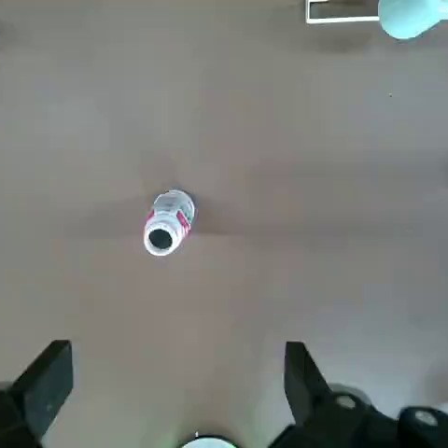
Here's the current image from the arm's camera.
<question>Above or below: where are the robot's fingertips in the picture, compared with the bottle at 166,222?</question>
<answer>below</answer>
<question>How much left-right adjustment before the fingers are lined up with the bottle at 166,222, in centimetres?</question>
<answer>left 3.7</answer>
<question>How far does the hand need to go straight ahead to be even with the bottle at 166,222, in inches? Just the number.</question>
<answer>11.1</answer>
